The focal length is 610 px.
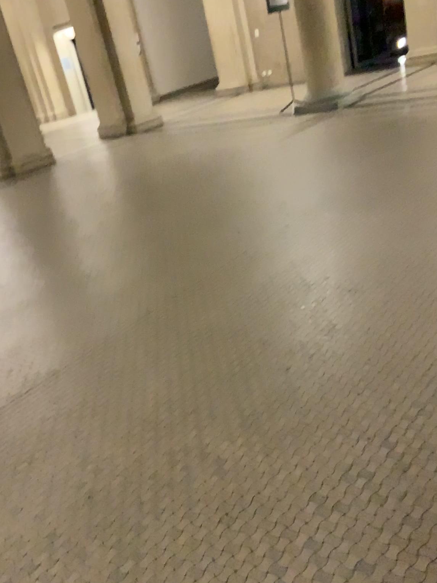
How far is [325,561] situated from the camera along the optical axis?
1.63 metres

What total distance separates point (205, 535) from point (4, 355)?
1.92m

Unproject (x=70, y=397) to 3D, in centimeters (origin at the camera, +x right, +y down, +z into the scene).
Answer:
(-66, 47, 272)

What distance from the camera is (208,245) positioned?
14.0ft

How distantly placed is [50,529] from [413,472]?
3.80 ft

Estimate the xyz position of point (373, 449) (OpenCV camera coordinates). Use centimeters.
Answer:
(50, 51, 199)

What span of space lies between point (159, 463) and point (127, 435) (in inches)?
9.8

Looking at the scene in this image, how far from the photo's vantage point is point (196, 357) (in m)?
2.81

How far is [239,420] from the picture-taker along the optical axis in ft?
7.52

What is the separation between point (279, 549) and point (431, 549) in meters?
0.40

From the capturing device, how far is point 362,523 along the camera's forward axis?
1.72 m

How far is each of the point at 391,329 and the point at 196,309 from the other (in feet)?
3.57

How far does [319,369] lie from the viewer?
8.17 feet

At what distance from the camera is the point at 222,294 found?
3.42 metres

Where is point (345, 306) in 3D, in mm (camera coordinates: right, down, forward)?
(613, 71, 2960)

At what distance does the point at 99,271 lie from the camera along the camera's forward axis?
427 centimetres

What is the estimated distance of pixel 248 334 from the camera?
290 centimetres
